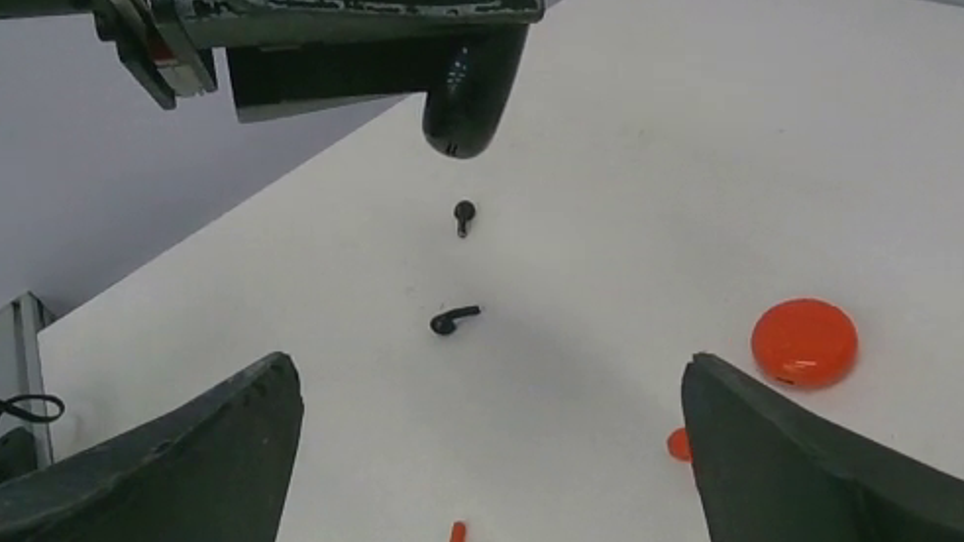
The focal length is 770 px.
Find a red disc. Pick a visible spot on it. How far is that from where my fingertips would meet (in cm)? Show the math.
Where the fingertips would meet: pixel (492, 371), depth ≈ 14.9 cm
Red disc: pixel (803, 342), depth ≈ 36.7 cm
Forward = object depth - fingertip depth = 36.7 - 14.9 = 21.8 cm
Right of the fingertips ≈ 14.8 cm
Down from the fingertips ≈ 1.2 cm
Total distance = √(forward² + right² + down²) = √(21.8² + 14.8² + 1.2²) = 26.4 cm
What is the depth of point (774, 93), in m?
0.549
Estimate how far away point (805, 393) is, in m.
0.366
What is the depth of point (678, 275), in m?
0.451
